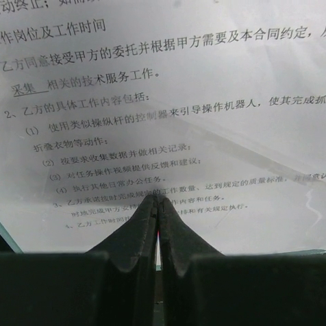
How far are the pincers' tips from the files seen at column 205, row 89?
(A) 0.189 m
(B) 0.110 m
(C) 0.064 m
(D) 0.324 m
(C) 0.064 m

